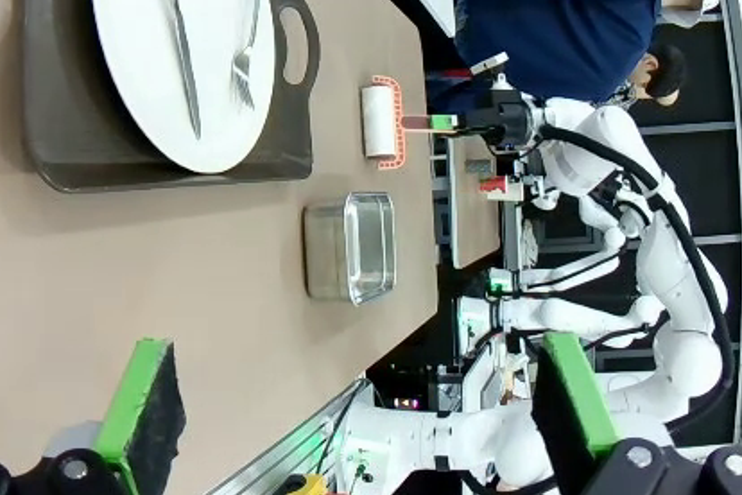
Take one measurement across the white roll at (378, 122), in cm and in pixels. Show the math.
Actual span ≈ 10.4 cm
Edges: (376, 85), (381, 156)
Span in pixels = √((381 − 376)² + (156 − 85)²) = 71 px
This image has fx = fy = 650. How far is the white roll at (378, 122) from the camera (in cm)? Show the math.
Distance = focal length × actual span / span in pixels = 650 × 10.4 / 71 = 95.2 cm
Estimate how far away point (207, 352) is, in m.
0.512
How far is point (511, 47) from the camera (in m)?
1.997
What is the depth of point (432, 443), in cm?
108.9
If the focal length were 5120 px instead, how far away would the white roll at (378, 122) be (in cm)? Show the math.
Distance = focal length × actual span / span in pixels = 5120 × 10.4 / 71 = 750.0 cm
